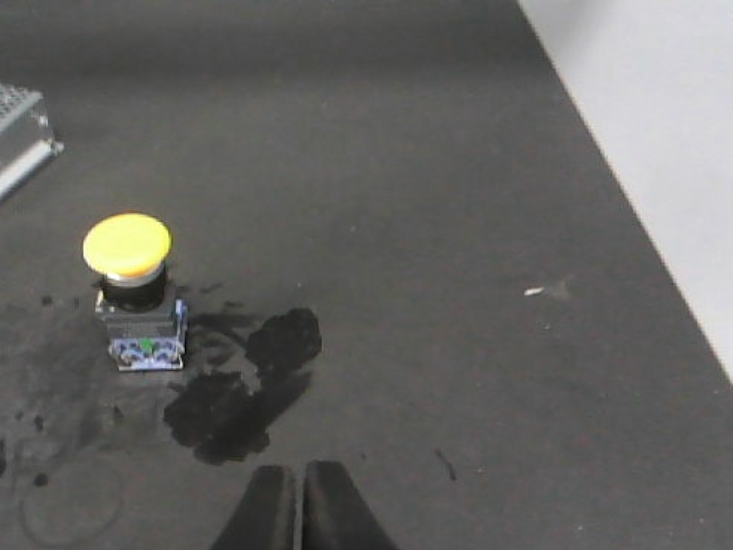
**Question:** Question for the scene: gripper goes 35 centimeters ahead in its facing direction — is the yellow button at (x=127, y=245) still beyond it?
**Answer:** No.

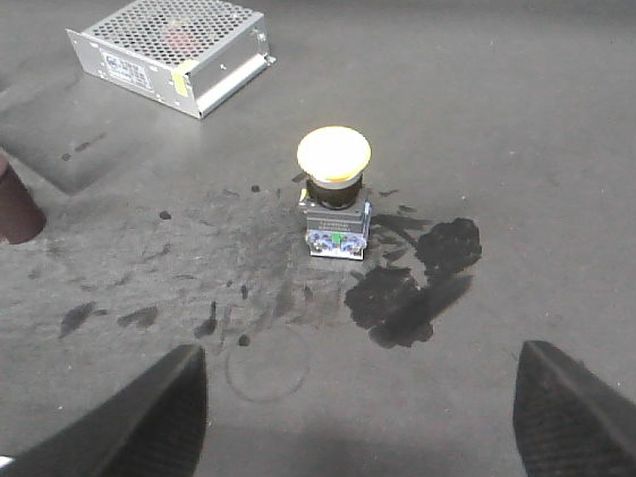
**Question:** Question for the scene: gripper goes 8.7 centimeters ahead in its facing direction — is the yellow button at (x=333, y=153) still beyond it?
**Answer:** Yes.

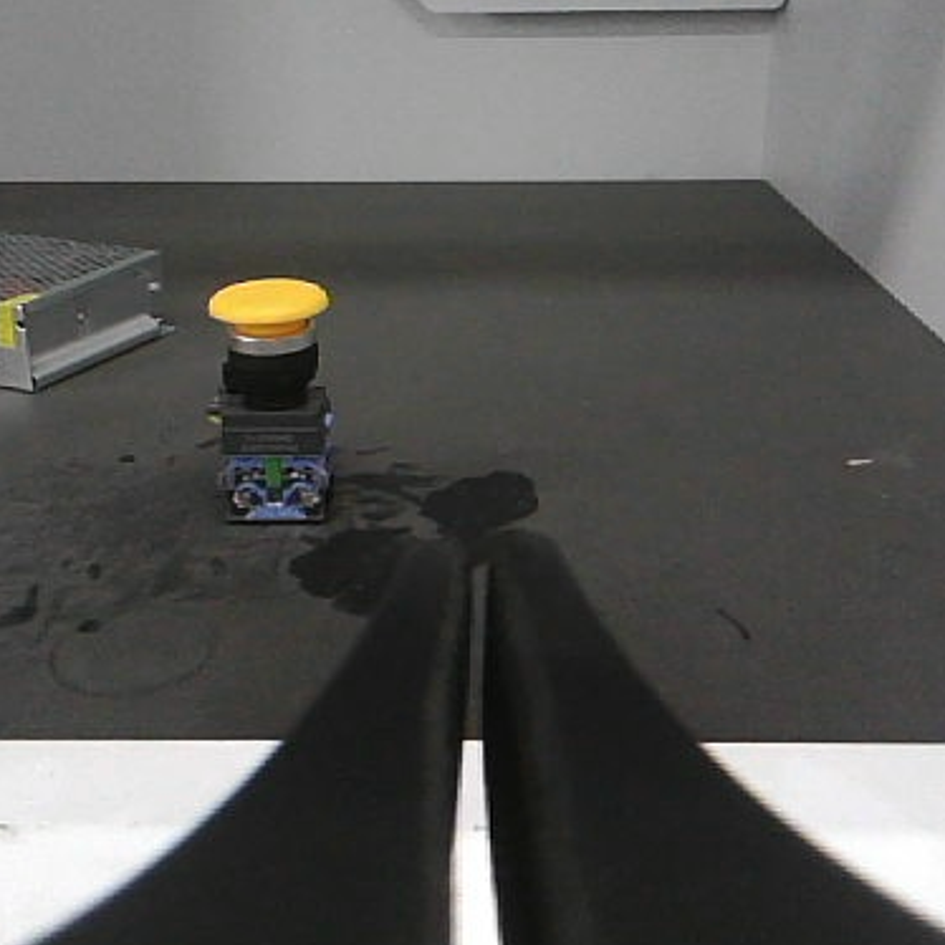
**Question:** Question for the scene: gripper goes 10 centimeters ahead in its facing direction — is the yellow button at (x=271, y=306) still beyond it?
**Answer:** Yes.

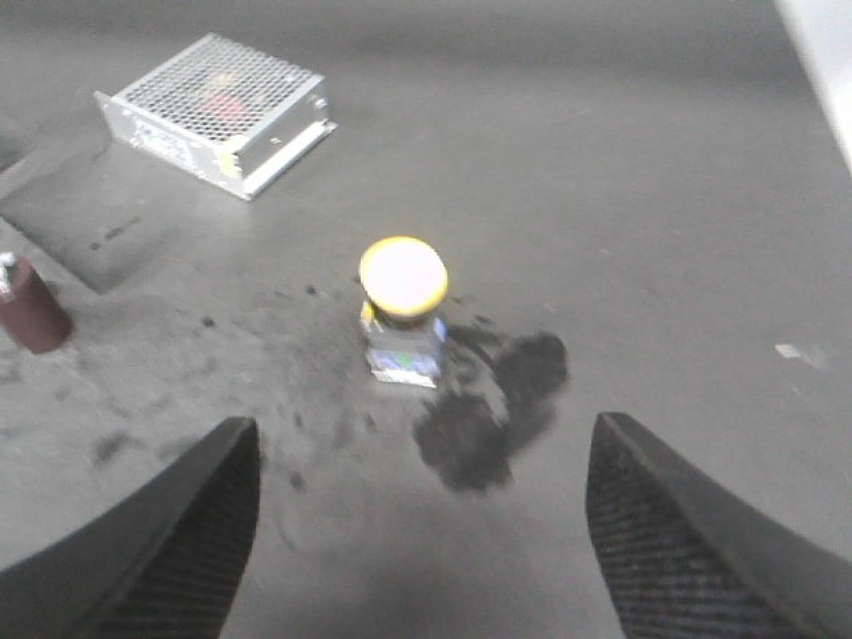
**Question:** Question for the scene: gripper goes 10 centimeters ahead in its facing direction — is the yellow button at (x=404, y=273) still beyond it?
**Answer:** Yes.

